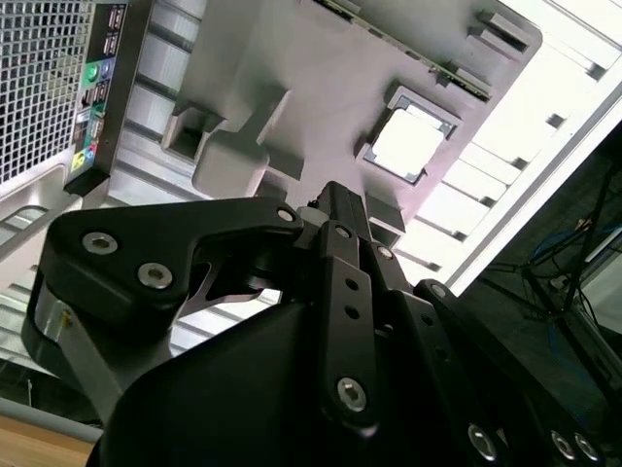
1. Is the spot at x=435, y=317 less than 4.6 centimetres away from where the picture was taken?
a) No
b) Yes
a
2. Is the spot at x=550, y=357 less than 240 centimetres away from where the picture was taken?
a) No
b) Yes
b
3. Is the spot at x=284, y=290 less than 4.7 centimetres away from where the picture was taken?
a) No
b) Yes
a
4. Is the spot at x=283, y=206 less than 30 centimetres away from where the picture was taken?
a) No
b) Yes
b
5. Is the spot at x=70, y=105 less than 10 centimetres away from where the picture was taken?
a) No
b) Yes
a
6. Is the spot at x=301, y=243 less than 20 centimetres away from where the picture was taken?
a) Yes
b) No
a
